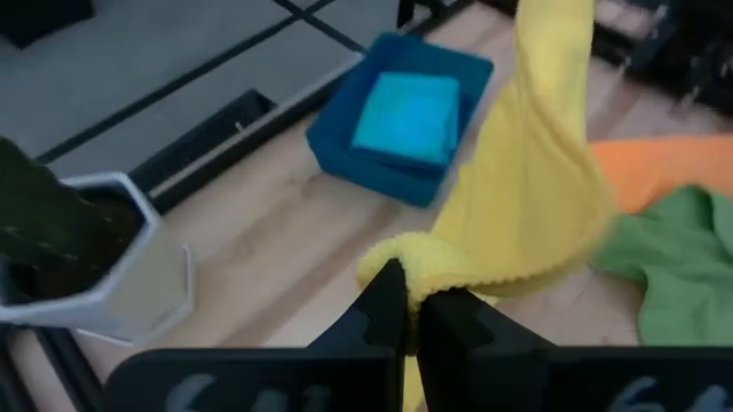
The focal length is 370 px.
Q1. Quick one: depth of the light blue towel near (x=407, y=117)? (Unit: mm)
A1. 536

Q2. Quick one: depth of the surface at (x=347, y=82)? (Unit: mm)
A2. 533

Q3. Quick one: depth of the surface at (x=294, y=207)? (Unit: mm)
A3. 492

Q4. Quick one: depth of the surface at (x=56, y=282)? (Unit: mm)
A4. 302

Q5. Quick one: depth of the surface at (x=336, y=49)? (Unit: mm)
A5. 2041

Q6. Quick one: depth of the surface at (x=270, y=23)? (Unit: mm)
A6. 2185

